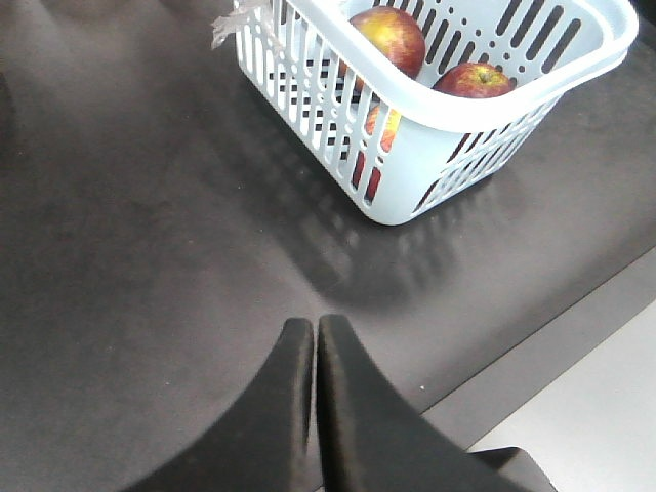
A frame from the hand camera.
Does the spot at pixel x=444, y=296 fall at a range of less than 85 centimeters from the camera? Return a boolean.
true
I want to know how far the spot at pixel x=444, y=296 is from the spot at pixel x=278, y=153.
approximately 17.7 centimeters
Is the camera closer to the spot at pixel x=565, y=103 than to the spot at pixel x=394, y=156? Return a boolean.
false
